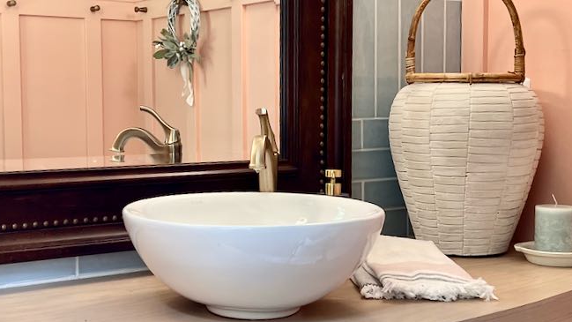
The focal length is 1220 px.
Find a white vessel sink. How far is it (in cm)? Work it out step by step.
Position in the image: (252, 247)
Opposite edges: (134, 245), (367, 247)
Span in the image = sqrt((367 - 134)^2 + (247 - 245)^2) = 233 px
Actual span: about 34.2 cm
Depth = focal length * actual span / span in the image = 1220 * 34.2 / 233 = 179.1 cm
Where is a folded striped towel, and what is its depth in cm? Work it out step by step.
Position in the image: (415, 273)
Opposite edges: (361, 264), (494, 288)
Span in the image = sqrt((494 - 361)^2 + (288 - 264)^2) = 135 px
Actual span: about 22.6 cm
Depth = focal length * actual span / span in the image = 1220 * 22.6 / 135 = 204.2 cm
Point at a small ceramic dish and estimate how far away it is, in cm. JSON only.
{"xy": [557, 255], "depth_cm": 224.0}
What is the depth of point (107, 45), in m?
2.140
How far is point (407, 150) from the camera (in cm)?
237.0
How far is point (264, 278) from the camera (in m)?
1.776
